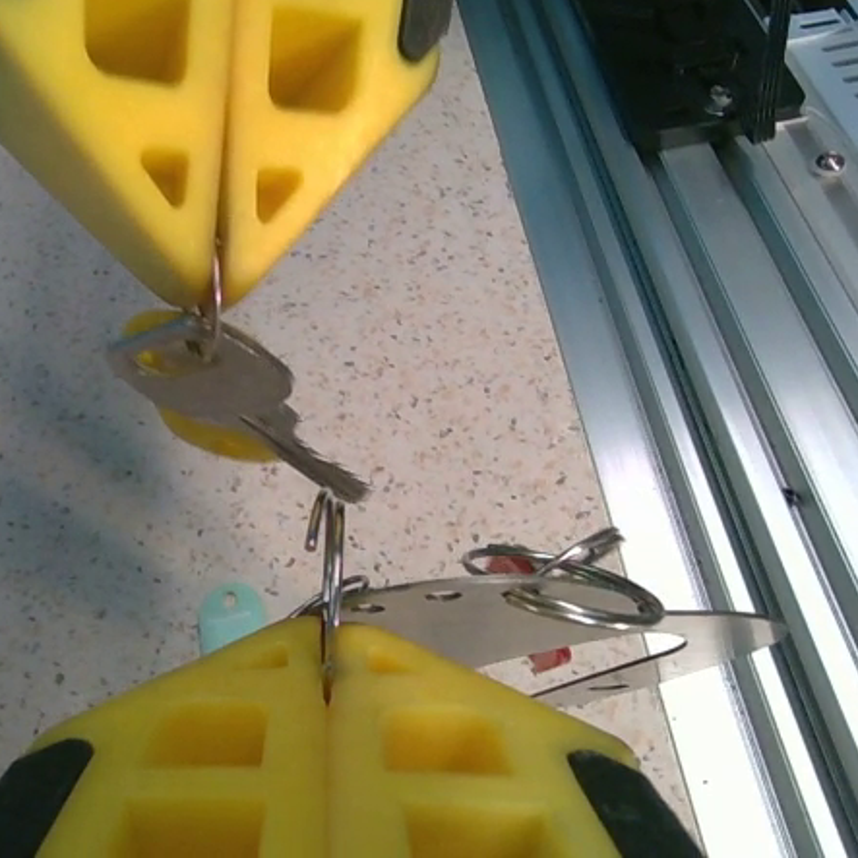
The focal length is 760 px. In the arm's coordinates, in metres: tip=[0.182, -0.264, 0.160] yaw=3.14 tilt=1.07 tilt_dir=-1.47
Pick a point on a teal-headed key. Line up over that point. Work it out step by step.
Teal-headed key: at (227, 612)
Going straight down, the gripper lands at: (432, 793)
Gap right in the picture ≈ -0.064 m
Gap up in the picture ≈ 0.054 m
Picture right, in the arm's axes = (cos(yaw), sin(yaw)) = (cos(3.14), sin(3.14)) = (-1.000, 0.002)
Picture up, in the arm's axes = (-sin(yaw), cos(yaw)) = (-0.002, -1.000)
Move = gap right · picture right + gap up · picture up = -0.064 · (-1.000, 0.002) + 0.054 · (-0.002, -1.000) = (0.064, -0.054) m
Target = tip + move = (0.182, -0.264) + (0.064, -0.054) = (0.246, -0.318) m
Distance to move = √(0.064² + (-0.054)²) = 0.084 m
Lined up already (within 0.02 m)? 0.084 ≥ 0.02, so no
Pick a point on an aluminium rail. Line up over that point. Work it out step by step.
Aluminium rail: at (709, 318)
Going straight down, the gripper lands at: (432, 793)
Gap right in the picture ≈ 0.114 m
Gap up in the picture ≈ 0.154 m
Picture right, in the arm's axes = (cos(yaw), sin(yaw)) = (cos(3.14), sin(3.14)) = (-1.000, 0.002)
Picture up, in the arm's axes = (-sin(yaw), cos(yaw)) = (-0.002, -1.000)
Move = gap right · picture right + gap up · picture up = 0.114 · (-1.000, 0.002) + 0.154 · (-0.002, -1.000) = (-0.114, -0.154) m
Target = tip + move = (0.182, -0.264) + (-0.114, -0.154) = (0.068, -0.418) m
Distance to move = √((-0.114)² + (-0.154)²) = 0.192 m
Lined up already (within 0.02 m)? 0.192 ≥ 0.02, so no
